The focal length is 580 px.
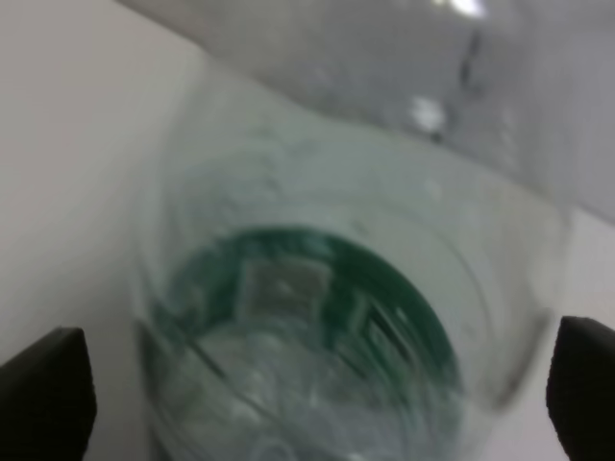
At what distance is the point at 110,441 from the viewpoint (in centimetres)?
14.2

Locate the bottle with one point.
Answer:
(317, 317)

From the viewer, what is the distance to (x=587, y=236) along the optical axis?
24.1 cm

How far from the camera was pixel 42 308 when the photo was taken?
16.3 centimetres

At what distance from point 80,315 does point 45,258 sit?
2.3 centimetres

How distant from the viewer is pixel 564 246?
23.3 cm

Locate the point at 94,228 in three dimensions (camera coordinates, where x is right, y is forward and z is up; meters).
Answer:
(-0.068, 0.187, 0.001)

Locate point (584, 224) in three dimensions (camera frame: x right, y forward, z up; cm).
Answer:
(11.5, 24.7, 0.3)

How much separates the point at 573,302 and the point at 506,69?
122 mm

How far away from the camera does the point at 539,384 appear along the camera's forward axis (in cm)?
18.4

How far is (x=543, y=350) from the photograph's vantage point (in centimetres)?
19.4

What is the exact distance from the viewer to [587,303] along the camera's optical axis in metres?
0.214

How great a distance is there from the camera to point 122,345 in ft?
0.527
